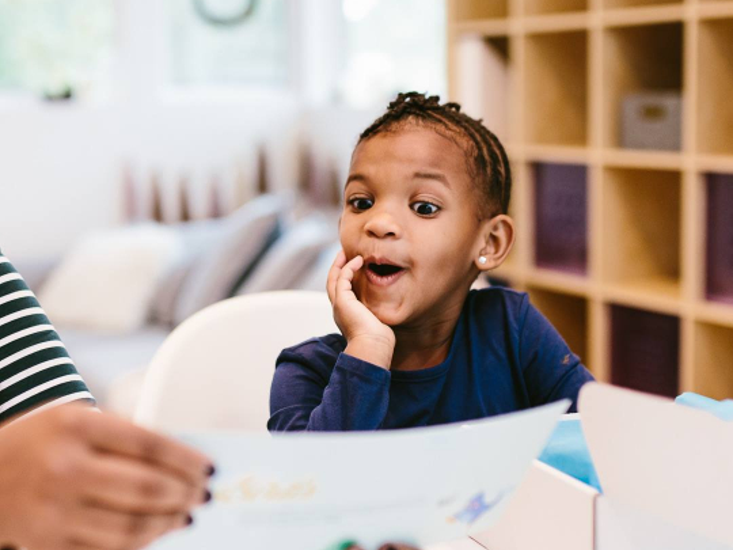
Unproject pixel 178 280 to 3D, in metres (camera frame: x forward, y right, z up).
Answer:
(3.82, -0.63, -0.02)

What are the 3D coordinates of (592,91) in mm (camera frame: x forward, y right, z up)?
(2779, 533, 435)

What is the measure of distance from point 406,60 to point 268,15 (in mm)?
847

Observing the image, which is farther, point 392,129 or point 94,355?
point 94,355

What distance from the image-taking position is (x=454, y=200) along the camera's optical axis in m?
1.26

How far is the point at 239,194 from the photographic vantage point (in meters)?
4.78

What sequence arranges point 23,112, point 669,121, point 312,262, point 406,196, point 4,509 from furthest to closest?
point 23,112, point 312,262, point 669,121, point 406,196, point 4,509

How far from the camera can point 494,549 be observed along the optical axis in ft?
3.43

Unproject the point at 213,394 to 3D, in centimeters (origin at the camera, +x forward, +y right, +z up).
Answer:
(140, -19, -15)

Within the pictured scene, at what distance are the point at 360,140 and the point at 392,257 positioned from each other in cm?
17

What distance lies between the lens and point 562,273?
9.75 ft

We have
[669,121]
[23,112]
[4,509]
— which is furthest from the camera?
[23,112]

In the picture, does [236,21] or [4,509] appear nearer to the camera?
[4,509]

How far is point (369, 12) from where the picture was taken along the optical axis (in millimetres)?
4526

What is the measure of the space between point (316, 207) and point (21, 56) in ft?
4.32

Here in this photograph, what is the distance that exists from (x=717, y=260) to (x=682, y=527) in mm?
1745

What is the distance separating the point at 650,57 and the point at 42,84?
2.59m

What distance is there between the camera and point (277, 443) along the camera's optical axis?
0.65 metres

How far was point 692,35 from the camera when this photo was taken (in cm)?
246

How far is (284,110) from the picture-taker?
15.8 feet

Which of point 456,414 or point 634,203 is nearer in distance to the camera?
point 456,414

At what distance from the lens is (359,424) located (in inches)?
42.9

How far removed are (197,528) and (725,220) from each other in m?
2.04
